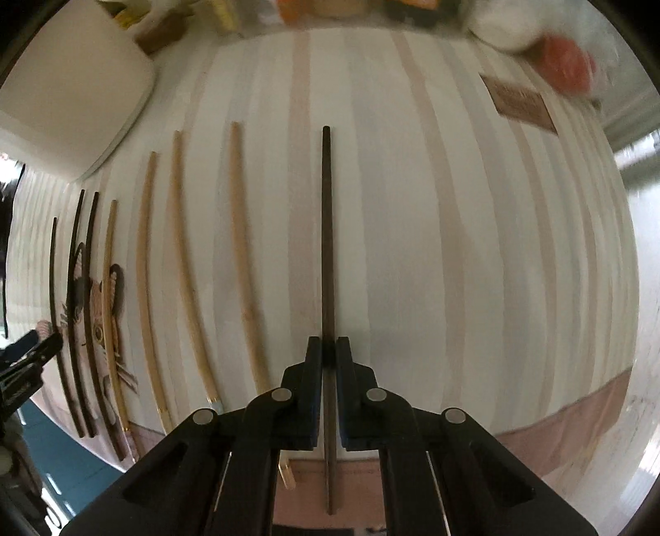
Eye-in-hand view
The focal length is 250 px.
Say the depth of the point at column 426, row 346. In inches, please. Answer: 4.9
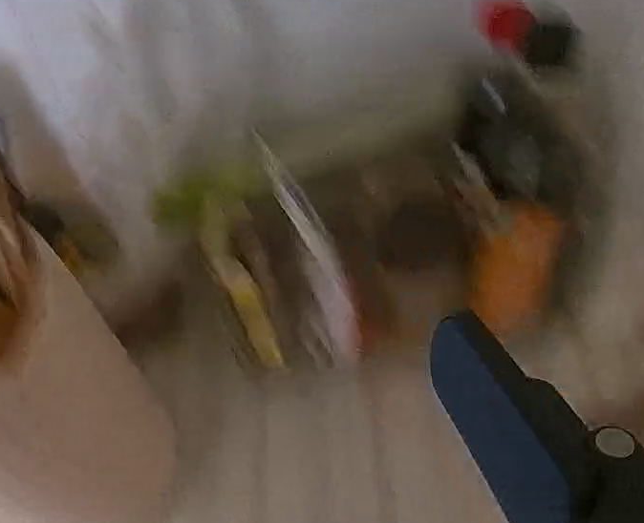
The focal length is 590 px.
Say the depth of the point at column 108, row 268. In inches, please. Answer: 19.1
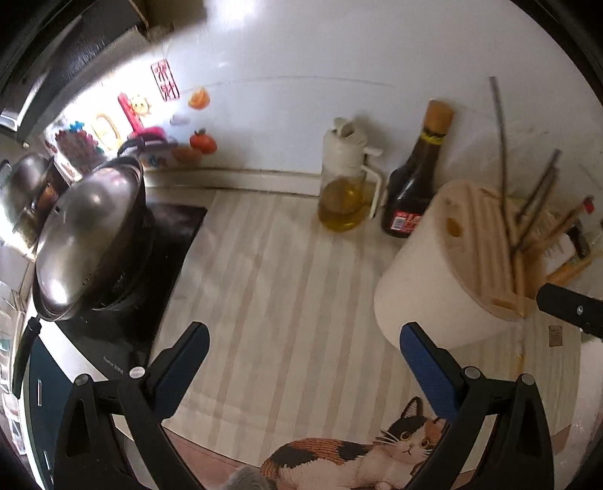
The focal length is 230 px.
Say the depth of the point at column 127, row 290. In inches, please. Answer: 12.0
